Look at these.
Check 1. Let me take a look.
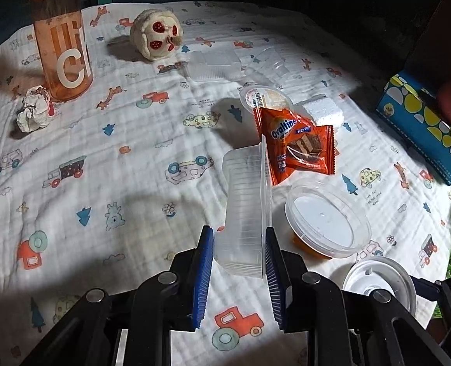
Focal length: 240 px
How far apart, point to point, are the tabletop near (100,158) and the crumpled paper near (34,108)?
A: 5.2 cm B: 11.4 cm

B

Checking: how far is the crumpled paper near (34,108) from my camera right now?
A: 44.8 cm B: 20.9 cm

B

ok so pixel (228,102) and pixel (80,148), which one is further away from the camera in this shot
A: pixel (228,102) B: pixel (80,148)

A

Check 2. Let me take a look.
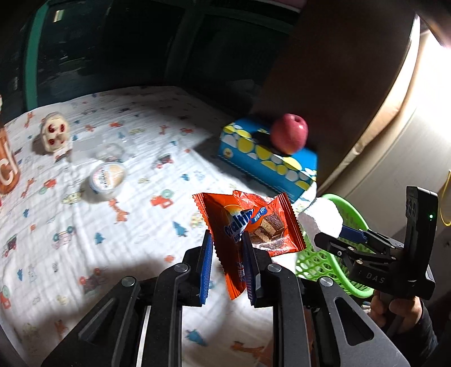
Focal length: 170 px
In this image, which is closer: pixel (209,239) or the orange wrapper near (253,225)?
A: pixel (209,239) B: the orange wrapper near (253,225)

A

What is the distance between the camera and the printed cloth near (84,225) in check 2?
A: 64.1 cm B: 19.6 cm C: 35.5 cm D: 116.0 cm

B

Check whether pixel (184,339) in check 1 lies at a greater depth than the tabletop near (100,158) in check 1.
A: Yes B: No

B

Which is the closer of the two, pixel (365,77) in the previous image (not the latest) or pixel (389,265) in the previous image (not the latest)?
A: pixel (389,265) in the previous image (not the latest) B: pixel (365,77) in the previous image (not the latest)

A

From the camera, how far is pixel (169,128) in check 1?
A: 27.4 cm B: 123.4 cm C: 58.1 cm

A

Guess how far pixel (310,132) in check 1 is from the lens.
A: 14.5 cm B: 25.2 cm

B

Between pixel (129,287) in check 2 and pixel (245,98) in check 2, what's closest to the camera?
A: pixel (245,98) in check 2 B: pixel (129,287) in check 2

B

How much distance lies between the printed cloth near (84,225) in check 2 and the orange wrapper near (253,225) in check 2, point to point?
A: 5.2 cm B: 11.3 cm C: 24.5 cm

C

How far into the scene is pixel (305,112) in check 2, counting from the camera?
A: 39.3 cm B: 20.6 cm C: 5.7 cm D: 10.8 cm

A

